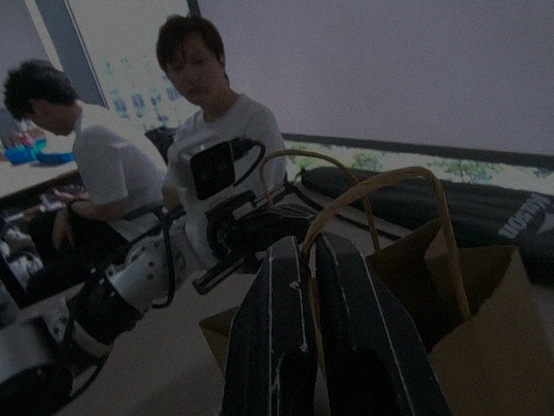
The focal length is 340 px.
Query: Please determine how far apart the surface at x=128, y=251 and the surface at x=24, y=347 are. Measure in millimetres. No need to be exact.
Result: Somewhere around 111 millimeters.
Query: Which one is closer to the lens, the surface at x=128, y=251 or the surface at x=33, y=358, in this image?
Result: The surface at x=33, y=358, it seems.
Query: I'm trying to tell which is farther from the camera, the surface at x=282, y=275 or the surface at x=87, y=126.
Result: That's the surface at x=87, y=126.
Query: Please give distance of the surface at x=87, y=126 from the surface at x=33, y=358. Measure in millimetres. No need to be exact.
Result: 927 millimeters or so.
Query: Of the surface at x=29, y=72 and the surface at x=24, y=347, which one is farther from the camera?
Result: Looks like the surface at x=29, y=72.
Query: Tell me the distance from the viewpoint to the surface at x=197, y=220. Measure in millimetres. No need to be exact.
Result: 277 millimeters.
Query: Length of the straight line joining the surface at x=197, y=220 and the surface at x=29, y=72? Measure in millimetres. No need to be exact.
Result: I get 1149 millimeters.
